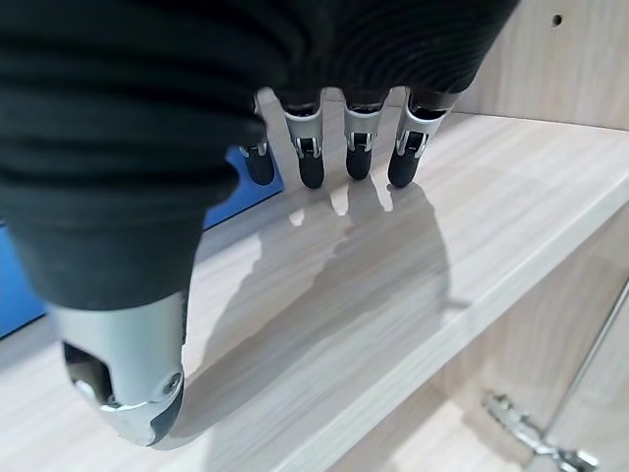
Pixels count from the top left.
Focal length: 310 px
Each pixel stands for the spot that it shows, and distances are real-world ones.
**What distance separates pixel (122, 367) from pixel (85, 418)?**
I'd say 5.9 cm.

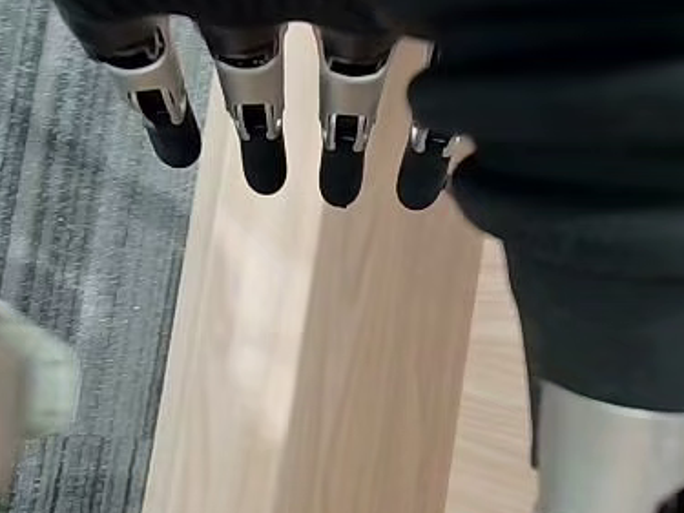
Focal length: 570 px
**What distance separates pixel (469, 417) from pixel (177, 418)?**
I'd say 33.4 cm.

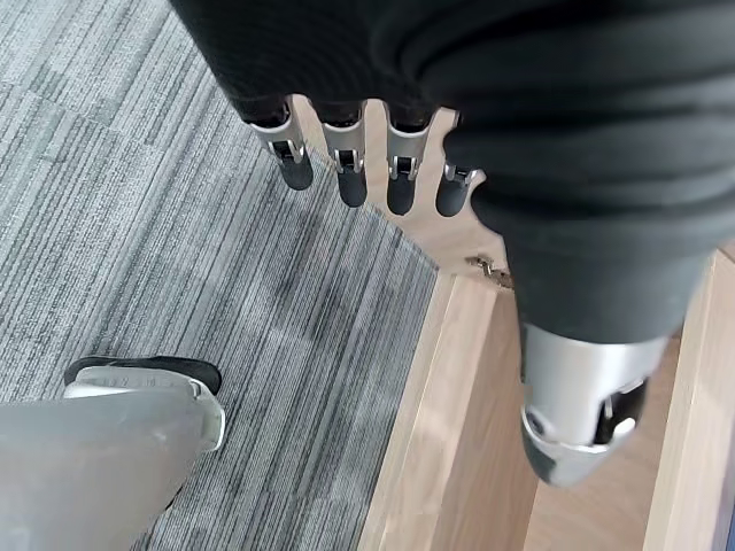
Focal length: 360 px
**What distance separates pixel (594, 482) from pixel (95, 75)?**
I'd say 102.9 cm.

